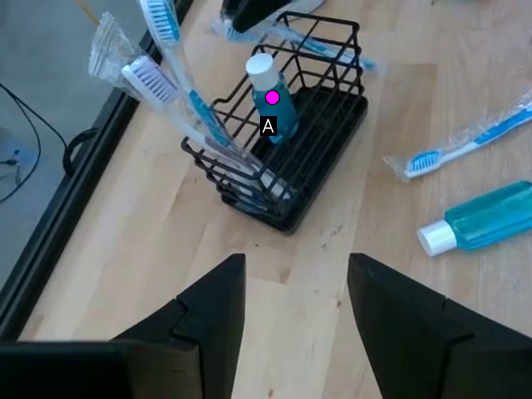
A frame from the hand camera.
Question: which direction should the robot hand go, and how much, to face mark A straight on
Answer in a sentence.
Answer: Correction is 3 mm left and 35 mm up.

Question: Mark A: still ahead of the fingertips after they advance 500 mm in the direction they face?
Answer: no

